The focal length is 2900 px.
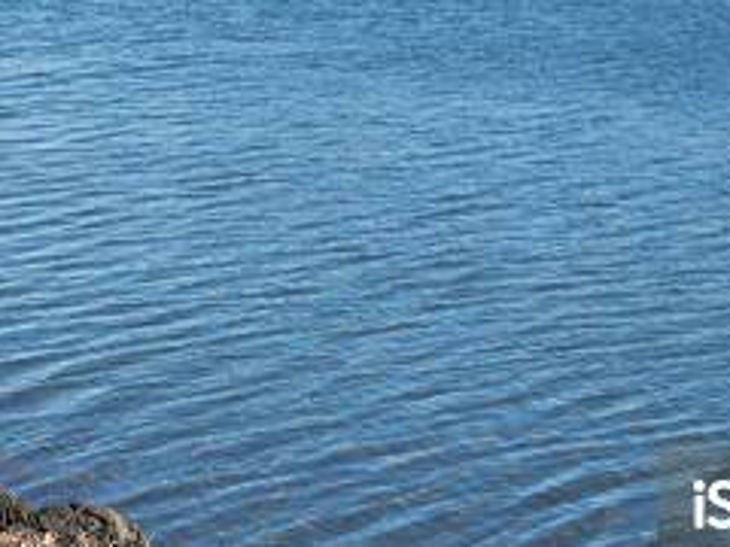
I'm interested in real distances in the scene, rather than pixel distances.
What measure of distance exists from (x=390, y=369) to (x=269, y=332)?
3.27ft

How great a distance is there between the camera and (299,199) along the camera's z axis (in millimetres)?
19298

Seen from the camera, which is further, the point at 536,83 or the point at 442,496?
the point at 536,83

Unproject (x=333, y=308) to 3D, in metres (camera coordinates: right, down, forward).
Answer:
(-0.18, 0.20, 16.26)

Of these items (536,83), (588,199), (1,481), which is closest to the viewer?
(1,481)

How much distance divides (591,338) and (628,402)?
1274 mm

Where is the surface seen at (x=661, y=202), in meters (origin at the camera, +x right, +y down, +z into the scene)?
(2.02, -0.49, 19.69)

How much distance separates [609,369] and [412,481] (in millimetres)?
2457

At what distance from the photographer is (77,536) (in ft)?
36.9

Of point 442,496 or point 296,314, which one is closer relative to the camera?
point 442,496

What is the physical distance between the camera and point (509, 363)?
1519 cm

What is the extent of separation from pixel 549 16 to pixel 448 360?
1552 centimetres

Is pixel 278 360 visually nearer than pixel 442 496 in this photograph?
No

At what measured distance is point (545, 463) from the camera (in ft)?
43.8

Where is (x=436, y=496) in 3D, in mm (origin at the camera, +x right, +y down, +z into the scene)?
(315, 988, 12795)

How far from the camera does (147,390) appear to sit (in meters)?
14.4

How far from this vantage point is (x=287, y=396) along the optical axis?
14.3 metres

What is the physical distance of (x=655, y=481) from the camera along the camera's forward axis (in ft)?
43.4

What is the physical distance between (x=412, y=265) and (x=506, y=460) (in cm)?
416

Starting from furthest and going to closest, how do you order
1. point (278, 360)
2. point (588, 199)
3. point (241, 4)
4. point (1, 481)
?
point (241, 4) → point (588, 199) → point (278, 360) → point (1, 481)

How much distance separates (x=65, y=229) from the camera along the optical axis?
17900 millimetres

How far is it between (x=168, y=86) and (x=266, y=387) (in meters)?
9.64

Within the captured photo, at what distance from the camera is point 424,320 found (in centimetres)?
1601
